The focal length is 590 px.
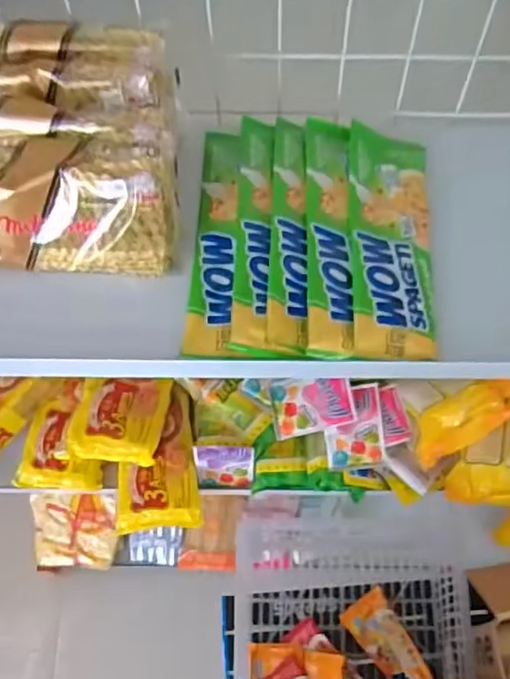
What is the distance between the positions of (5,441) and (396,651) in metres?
0.630

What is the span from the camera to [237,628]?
72.9 centimetres

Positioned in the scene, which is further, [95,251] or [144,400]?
[144,400]

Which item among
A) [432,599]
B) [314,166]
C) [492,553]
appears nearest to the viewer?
[314,166]

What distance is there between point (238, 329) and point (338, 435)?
30.9 cm

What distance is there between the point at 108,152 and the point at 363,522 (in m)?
0.872

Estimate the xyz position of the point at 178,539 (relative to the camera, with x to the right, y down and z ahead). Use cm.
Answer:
(-15.4, 40.0, 114.3)

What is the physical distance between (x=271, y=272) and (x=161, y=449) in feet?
1.139

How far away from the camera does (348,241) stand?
56.9 centimetres

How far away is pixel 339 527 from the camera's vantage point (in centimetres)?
115.9

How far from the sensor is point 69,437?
0.763 meters

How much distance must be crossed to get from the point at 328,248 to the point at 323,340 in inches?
3.90

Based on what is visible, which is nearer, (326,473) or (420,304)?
(420,304)

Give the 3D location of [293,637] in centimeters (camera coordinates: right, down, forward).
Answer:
(5.6, 44.0, 80.9)

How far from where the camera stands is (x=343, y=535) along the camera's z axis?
3.787 ft

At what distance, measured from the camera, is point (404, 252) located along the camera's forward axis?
1.852 ft

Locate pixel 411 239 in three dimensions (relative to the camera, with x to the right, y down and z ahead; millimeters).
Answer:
(146, -88, 574)

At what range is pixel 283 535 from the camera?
1142 millimetres

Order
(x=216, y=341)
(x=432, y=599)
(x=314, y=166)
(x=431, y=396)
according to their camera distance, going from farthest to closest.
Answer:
(x=432, y=599) → (x=431, y=396) → (x=314, y=166) → (x=216, y=341)

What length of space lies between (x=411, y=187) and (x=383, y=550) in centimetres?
78.1

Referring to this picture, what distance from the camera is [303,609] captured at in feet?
2.776

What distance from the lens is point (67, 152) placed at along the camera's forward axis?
1.779 feet

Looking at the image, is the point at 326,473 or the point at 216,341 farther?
the point at 326,473
